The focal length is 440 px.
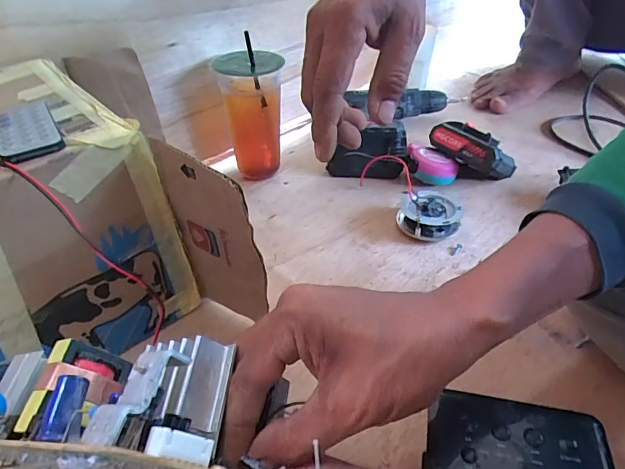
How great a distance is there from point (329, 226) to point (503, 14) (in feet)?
2.369

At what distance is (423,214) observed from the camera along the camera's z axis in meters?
0.495

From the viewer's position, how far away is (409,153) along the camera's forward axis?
58.6 cm

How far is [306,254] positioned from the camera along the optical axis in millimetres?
497

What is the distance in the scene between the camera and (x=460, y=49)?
3.027ft

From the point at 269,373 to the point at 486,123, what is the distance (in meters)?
0.630

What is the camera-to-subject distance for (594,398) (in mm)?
353

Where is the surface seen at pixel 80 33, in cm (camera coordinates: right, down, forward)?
(-23.9, -20.7, 45.1)

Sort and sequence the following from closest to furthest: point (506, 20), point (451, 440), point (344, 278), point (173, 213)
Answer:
point (451, 440) < point (173, 213) < point (344, 278) < point (506, 20)

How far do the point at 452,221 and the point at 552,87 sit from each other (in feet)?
1.439

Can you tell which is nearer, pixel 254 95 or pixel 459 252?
pixel 459 252

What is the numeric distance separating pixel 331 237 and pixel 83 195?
0.278 m

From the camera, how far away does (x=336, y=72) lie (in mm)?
295

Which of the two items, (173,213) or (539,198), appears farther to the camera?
(539,198)

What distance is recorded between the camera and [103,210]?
0.327 metres

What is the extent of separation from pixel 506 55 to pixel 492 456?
97.2 centimetres

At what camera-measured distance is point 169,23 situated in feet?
1.654

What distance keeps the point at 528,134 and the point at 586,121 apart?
0.082 m

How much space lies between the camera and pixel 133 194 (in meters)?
0.335

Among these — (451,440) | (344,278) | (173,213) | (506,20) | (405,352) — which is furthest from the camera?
(506,20)

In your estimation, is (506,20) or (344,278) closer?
(344,278)

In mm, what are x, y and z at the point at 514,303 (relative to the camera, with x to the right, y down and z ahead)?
(104, 35, 225)

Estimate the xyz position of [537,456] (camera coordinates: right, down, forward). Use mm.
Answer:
(139, 137, 269)
